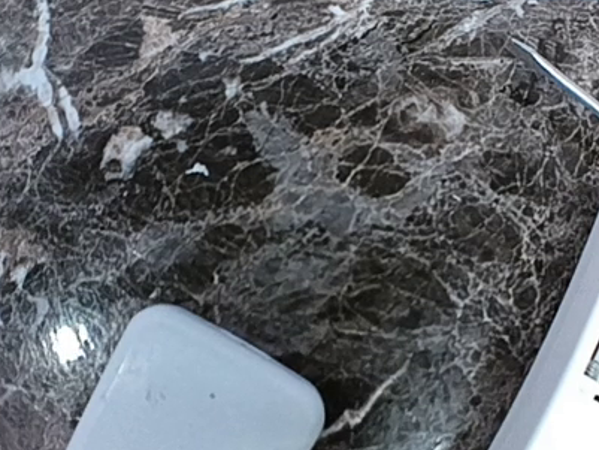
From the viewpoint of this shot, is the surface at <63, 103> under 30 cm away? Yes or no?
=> Yes.
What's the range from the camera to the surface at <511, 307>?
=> About 13.7 cm from the camera.
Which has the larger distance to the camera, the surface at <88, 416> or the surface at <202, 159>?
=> The surface at <202, 159> sits farther back.
